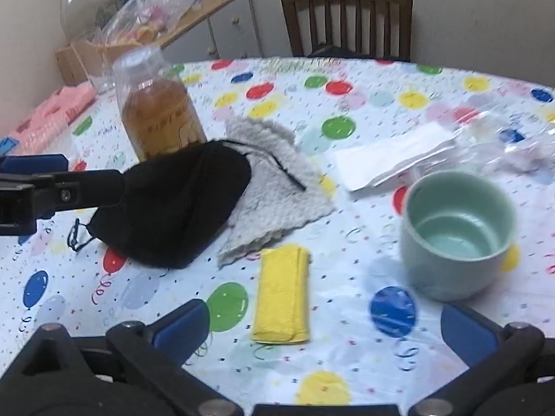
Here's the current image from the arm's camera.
Not the length, the width: how wide is the yellow cloth at pixel 281,309?
Answer: That'd be about 1.5 inches.
How far is the pale green mug at pixel 459,220 from where the picture was taken?
Answer: 11.7 inches from the camera.
Depth to the grey knitted cloth at pixel 273,207, please.
Answer: Around 13.5 inches.
